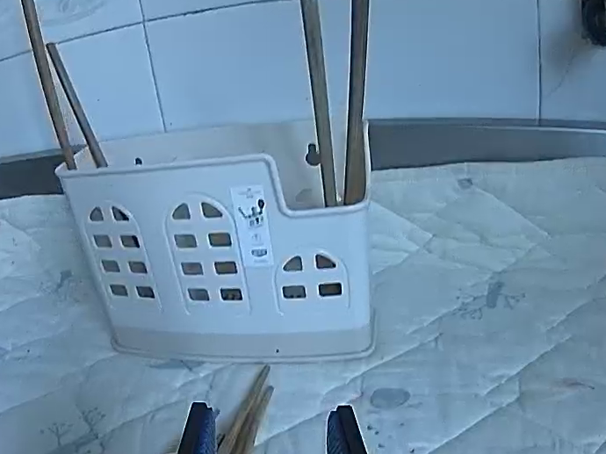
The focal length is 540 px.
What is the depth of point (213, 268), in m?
0.330
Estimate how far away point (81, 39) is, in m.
0.449
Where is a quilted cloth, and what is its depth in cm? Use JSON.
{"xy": [562, 371], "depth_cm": 30.0}
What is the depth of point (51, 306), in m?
0.461
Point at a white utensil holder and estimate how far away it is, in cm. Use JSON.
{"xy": [215, 253], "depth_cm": 32.3}
